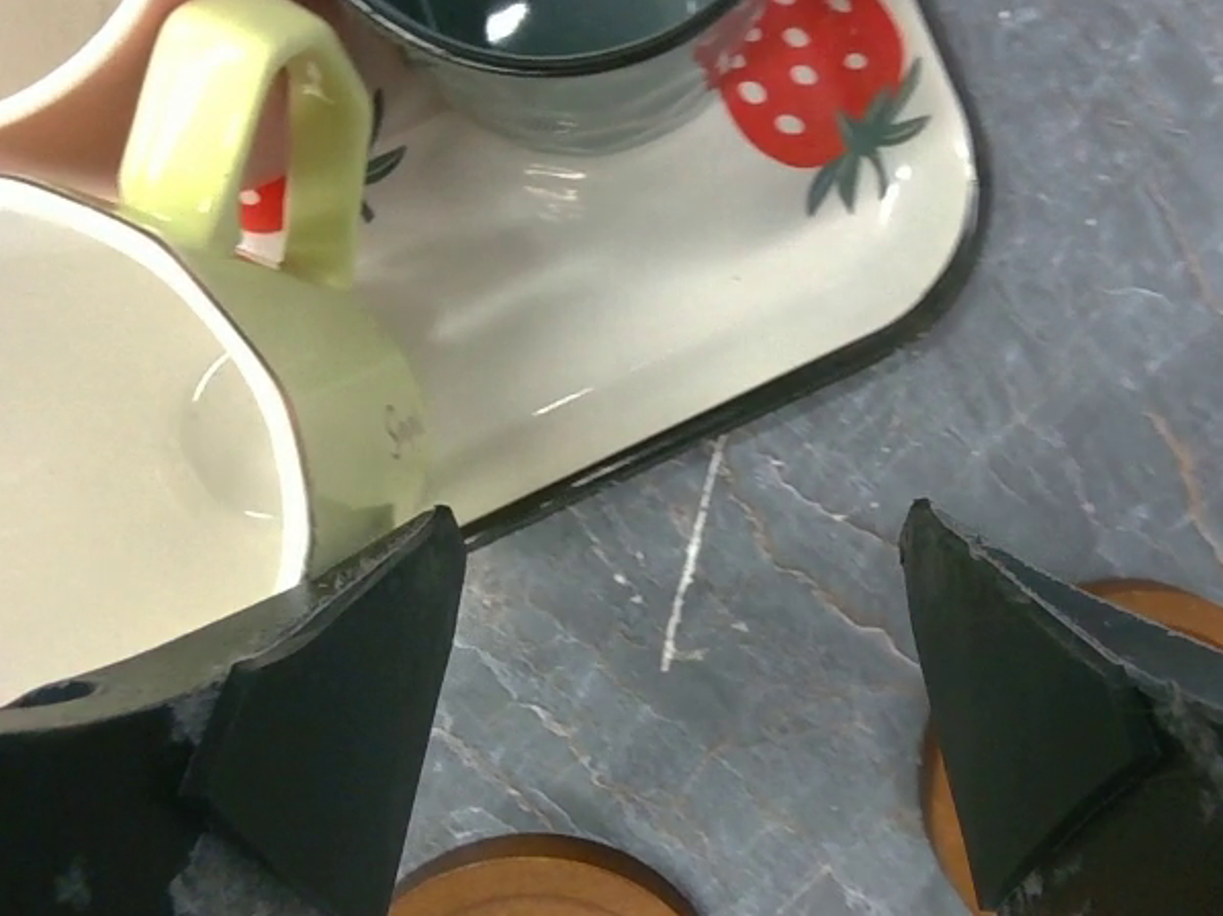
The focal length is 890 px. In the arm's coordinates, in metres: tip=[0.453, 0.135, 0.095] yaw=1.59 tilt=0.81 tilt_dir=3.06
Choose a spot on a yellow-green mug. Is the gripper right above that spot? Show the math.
Yellow-green mug: pixel (56, 426)
Spot straight below the gripper: (653, 471)
Offset right in the image ~ -0.100 m
Offset up in the image ~ 0.017 m
Image right, in the arm's axes = (cos(yaw), sin(yaw)) = (cos(1.59), sin(1.59)) = (-0.019, 1.000)
Image up, in the arm's axes = (-sin(yaw), cos(yaw)) = (-1.000, -0.019)
Move = offset right * image right + offset up * image up = -0.100 * (-0.019, 1.000) + 0.017 * (-1.000, -0.019) = (-0.015, -0.100) m
New position = tip + move = (0.453, 0.135) + (-0.015, -0.100) = (0.438, 0.035) m
Length of the move = sqrt((-0.015)**2 + (-0.100)**2) = 0.101 m
Lined up (within 0.02 m)? 0.101 >= 0.02, so no
